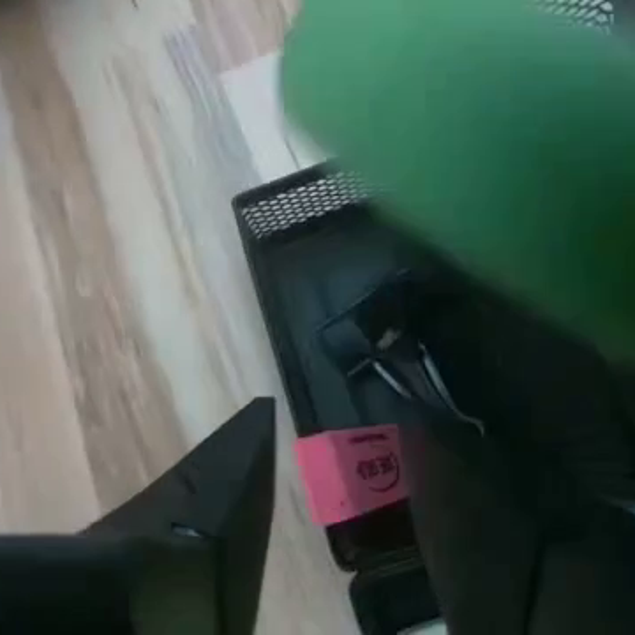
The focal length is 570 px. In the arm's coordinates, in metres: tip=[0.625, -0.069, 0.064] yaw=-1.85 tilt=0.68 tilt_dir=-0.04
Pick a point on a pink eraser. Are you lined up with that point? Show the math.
Pink eraser: pixel (358, 475)
Spot straight below the gripper: (352, 435)
Offset right in the image ≈ 0.002 m
Offset up in the image ≈ -0.010 m
Image right, in the arm's axes = (cos(yaw), sin(yaw)) = (cos(-1.85), sin(-1.85)) = (-0.276, -0.961)
Image up, in the arm's axes = (-sin(yaw), cos(yaw)) = (0.961, -0.276)
Move = offset right × image right + offset up × image up = 0.002 × (-0.276, -0.961) + (-0.010) × (0.961, -0.276) = (-0.010, 0.001) m
Target = tip + move = (0.625, -0.069) + (-0.010, 0.001) = (0.615, -0.068) m
Length of the move = √((-0.010)² + 0.001²) = 0.010 m
Lined up (within 0.02 m)? 0.010 < 0.02, so yes
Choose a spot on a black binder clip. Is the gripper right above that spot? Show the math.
Black binder clip: pixel (399, 360)
Spot straight below the gripper: (352, 435)
Offset right in the image ≈ 0.013 m
Offset up in the image ≈ 0.024 m
Image right, in the arm's axes = (cos(yaw), sin(yaw)) = (cos(-1.85), sin(-1.85)) = (-0.276, -0.961)
Image up, in the arm's axes = (-sin(yaw), cos(yaw)) = (0.961, -0.276)
Move = offset right × image right + offset up × image up = 0.013 × (-0.276, -0.961) + 0.024 × (0.961, -0.276) = (0.019, -0.019) m
Target = tip + move = (0.625, -0.069) + (0.019, -0.019) = (0.644, -0.088) m
Length of the move = √(0.019² + (-0.019)²) = 0.027 m
Lined up (within 0.02 m)? 0.027 ≥ 0.02, so no
